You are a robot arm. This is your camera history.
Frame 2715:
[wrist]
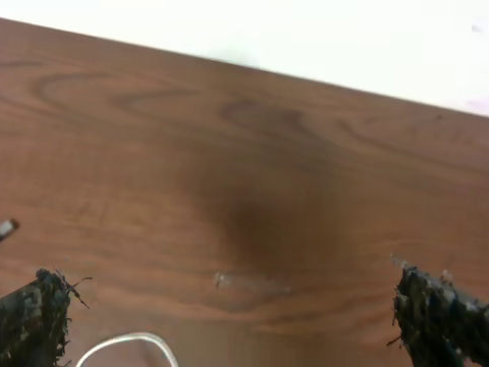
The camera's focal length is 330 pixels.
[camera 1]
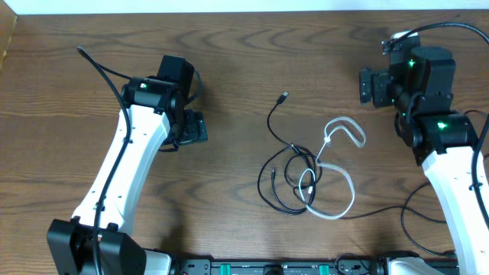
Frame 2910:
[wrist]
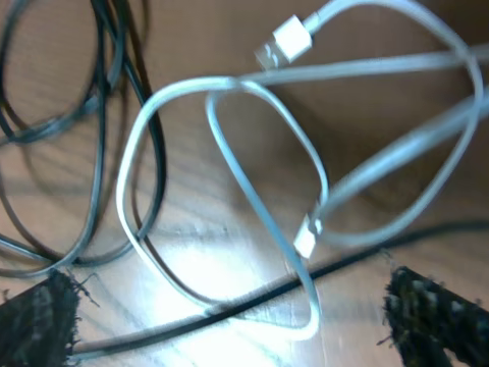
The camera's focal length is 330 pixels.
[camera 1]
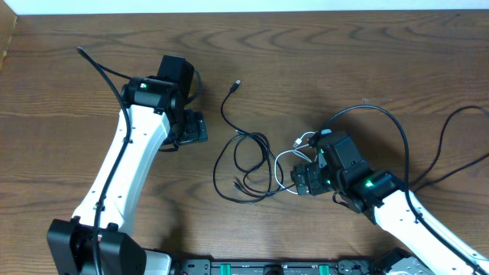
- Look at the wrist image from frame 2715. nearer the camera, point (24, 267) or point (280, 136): point (24, 267)
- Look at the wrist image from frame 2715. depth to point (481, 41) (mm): 428
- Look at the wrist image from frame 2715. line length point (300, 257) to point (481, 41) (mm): 353
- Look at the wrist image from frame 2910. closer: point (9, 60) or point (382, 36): point (382, 36)
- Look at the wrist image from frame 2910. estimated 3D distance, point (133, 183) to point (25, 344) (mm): 116
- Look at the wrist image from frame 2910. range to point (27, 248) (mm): 195
